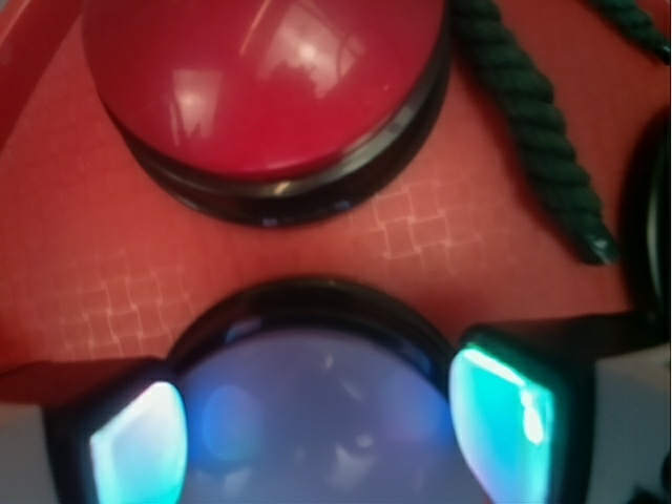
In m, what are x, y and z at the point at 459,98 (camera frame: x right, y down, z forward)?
(0.036, -0.041, 0.088)

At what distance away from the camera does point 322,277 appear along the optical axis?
0.087 metres

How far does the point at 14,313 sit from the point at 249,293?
73 millimetres

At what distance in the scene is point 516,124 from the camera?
0.082m

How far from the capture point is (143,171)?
90 millimetres

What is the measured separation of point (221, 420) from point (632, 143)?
0.419 ft

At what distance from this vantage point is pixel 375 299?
0.264ft

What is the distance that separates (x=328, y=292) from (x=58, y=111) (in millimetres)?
89

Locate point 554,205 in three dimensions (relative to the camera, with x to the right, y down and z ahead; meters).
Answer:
(0.057, -0.013, 0.081)

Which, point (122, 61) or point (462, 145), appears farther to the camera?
point (462, 145)

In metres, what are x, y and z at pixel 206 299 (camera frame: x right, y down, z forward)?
(-0.030, 0.011, 0.092)

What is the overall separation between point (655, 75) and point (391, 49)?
9.2cm

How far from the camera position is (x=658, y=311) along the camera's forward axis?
79 millimetres

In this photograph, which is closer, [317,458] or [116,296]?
[317,458]

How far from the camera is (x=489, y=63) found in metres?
0.079

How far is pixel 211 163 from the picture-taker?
63 millimetres

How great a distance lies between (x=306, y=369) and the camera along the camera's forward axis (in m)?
0.067

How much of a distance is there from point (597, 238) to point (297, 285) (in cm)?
7.4

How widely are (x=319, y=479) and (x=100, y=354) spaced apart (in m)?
0.069

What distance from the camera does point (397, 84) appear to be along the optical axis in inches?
2.41
